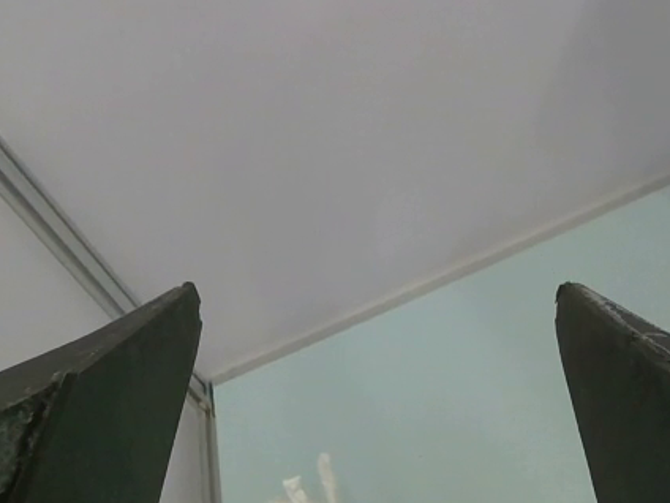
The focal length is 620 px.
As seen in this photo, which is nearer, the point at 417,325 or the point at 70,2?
the point at 70,2

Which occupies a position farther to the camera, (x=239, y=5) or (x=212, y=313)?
(x=212, y=313)

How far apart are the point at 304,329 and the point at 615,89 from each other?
0.56 m

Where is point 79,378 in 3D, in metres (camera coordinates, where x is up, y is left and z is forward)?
(-0.019, 0.038, 0.096)

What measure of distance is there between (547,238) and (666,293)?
190mm

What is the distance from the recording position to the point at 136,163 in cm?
73.1

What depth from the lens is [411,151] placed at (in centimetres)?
79.8

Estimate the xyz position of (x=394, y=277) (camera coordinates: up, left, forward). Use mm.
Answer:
(-38, -89, 918)

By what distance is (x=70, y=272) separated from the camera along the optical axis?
0.76 metres

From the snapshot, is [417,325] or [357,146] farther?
[417,325]

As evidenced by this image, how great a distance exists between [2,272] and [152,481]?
23.18 inches

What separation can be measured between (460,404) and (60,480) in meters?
0.72

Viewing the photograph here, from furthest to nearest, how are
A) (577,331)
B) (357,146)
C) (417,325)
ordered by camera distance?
(417,325), (357,146), (577,331)

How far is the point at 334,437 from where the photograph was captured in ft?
2.61

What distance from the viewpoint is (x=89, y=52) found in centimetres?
65.0

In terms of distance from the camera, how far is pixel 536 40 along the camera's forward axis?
0.74 meters

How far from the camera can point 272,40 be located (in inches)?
26.68

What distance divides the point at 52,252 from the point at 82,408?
0.71 m

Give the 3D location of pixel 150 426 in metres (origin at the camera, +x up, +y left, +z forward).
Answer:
(-0.034, 0.035, 0.124)

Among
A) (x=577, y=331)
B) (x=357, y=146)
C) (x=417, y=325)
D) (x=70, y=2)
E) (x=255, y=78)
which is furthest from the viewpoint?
(x=417, y=325)

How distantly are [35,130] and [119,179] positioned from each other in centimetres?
10.1

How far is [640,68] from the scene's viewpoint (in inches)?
31.31

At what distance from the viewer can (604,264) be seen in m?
0.83
